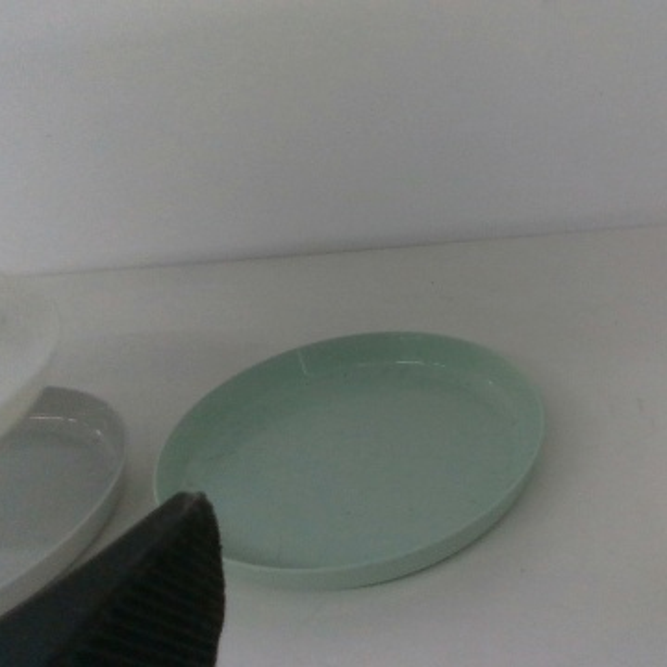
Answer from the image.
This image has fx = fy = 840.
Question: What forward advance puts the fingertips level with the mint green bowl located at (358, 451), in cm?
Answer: 26.3 cm.

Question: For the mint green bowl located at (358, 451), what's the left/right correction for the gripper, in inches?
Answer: 1.6 in to the left.

